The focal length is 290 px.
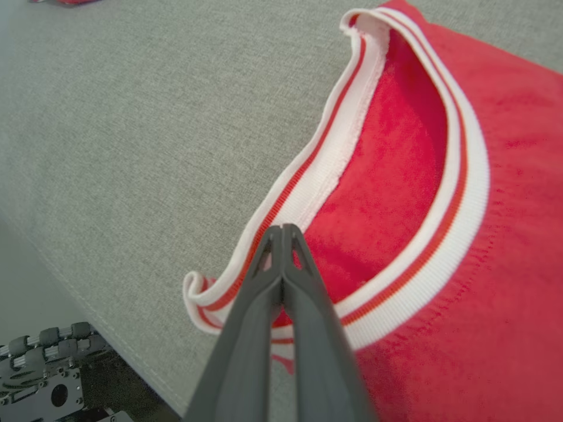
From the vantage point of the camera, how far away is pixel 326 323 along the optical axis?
6.5 cm

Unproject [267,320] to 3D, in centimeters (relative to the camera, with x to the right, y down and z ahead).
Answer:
(-0.3, 2.6, 6.9)

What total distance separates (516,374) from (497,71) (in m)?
0.111

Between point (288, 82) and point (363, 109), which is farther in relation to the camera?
point (288, 82)

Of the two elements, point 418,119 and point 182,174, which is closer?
point 418,119

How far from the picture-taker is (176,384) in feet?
0.478

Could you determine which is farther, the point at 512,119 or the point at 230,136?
the point at 230,136

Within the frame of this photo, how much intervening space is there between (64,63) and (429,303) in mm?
317

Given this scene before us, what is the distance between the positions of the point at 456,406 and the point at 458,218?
0.057 metres

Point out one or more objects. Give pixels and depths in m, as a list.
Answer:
- folded red jersey (541, 205): 0.093 m

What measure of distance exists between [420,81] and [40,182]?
0.255m

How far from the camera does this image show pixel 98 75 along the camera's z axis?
21.8 centimetres

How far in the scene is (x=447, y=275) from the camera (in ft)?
0.312

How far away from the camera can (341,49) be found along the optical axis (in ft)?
0.558

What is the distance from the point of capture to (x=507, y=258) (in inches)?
3.58

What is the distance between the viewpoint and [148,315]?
15.6cm

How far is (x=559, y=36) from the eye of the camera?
0.147 metres

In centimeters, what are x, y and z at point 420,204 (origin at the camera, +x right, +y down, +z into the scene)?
(5.0, -0.2, 10.7)
